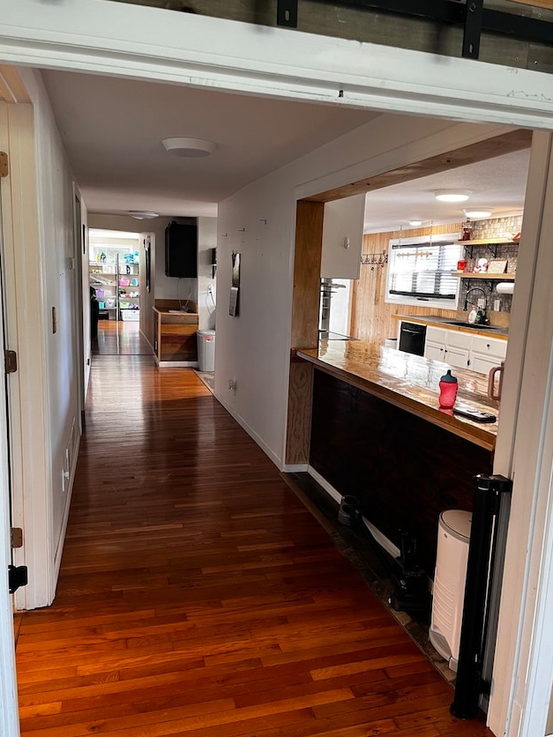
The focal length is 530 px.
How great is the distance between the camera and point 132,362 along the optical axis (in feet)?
27.9

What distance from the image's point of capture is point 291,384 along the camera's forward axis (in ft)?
13.2

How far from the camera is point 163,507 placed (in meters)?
3.45

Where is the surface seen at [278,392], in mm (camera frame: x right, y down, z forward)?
(14, 194, 4266)

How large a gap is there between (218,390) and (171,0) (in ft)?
18.7

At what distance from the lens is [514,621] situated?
1.67 meters

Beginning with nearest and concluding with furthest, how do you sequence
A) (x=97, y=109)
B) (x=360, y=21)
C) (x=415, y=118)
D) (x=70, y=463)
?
(x=360, y=21) → (x=415, y=118) → (x=97, y=109) → (x=70, y=463)

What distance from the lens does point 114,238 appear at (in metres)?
14.3

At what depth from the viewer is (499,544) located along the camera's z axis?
5.87 feet

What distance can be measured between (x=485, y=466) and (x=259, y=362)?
2.76 metres

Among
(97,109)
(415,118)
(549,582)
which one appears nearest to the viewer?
(549,582)

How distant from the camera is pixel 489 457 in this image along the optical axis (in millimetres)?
2259

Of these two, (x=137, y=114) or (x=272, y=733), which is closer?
(x=272, y=733)

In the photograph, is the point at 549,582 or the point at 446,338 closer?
the point at 549,582

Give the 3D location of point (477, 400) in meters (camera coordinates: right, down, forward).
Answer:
(0.97, 0.15, 2.56)

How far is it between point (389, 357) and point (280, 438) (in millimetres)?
1083

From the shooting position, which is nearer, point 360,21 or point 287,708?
point 360,21

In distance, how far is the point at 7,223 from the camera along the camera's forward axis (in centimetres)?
209

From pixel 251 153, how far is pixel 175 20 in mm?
2975

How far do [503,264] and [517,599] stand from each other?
5.51 m

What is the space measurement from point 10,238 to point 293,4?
166 cm

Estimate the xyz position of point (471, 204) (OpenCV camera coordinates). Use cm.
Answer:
(209, -175, 569)

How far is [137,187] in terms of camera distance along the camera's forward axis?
5296 mm
